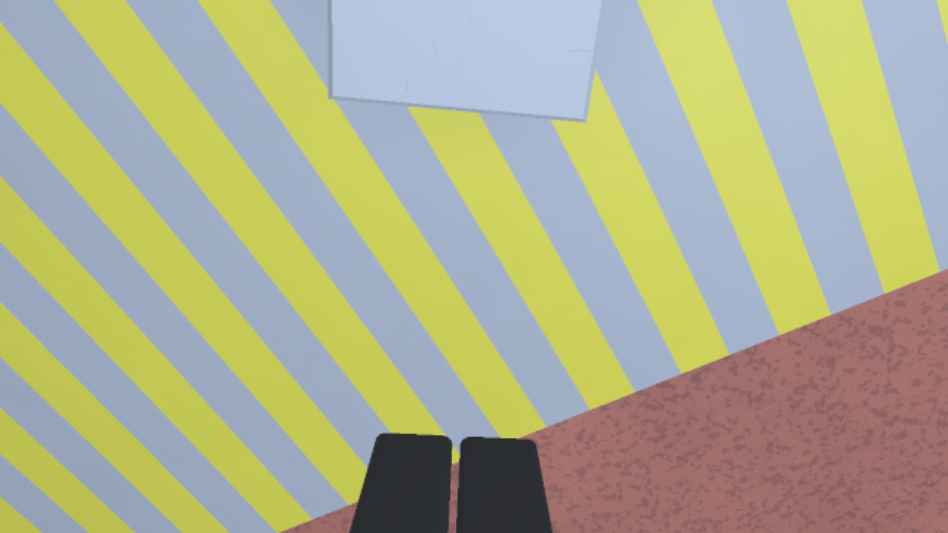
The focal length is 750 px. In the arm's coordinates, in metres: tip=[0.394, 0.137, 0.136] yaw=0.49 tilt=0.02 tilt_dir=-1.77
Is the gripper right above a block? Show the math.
Block: at (467, 55)
Where the gripper would land: (477, 120)
Offset right in the image ≈ -0.003 m
Offset up in the image ≈ 0.030 m
Image right, in the arm's axes = (cos(yaw), sin(yaw)) = (cos(0.49), sin(0.49)) = (0.882, 0.471)
Image up, in the arm's axes = (-sin(yaw), cos(yaw)) = (-0.471, 0.882)
Move = offset right × image right + offset up × image up = -0.003 × (0.882, 0.471) + 0.030 × (-0.471, 0.882) = (-0.017, 0.025) m
Target = tip + move = (0.394, 0.137) + (-0.017, 0.025) = (0.377, 0.162) m
Distance to move = √((-0.017)² + 0.025²) = 0.030 m
Lined up (within 0.02 m)? 0.030 ≥ 0.02, so no
